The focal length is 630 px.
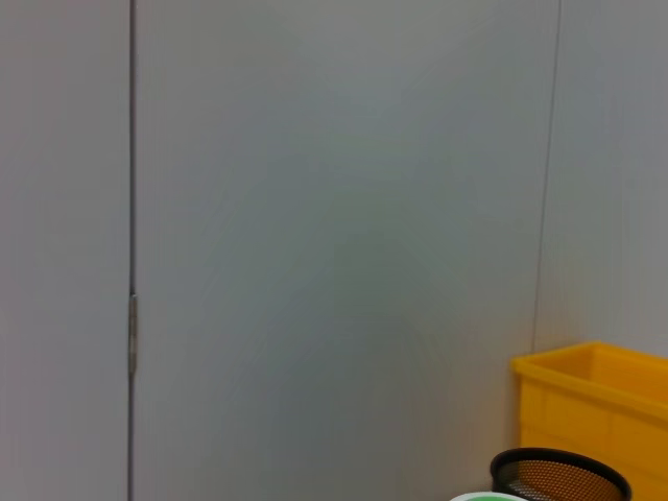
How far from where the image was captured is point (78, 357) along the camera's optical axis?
350 millimetres

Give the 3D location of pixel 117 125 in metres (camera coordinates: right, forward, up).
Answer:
(-0.114, 0.347, 0.070)

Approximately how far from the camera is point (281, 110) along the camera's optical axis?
1.340ft

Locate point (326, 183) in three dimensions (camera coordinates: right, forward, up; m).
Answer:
(-0.001, 0.436, 0.048)

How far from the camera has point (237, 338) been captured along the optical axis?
0.408 meters

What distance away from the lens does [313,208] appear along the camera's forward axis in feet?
1.416

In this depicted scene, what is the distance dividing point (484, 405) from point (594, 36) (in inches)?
14.54

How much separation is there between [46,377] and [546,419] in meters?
0.422

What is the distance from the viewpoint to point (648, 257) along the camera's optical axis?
745mm

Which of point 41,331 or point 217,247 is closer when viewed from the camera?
point 41,331

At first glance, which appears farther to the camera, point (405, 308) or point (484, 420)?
point (484, 420)

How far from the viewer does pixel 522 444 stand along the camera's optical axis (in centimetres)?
59.6

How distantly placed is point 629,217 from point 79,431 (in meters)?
0.602

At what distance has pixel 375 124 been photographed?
457 millimetres

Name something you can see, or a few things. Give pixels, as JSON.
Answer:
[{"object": "black wire-mesh cup", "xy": [561, 475]}]

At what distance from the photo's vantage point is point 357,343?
470mm

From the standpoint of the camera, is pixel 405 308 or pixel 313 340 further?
pixel 405 308

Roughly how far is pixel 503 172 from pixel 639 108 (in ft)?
0.792
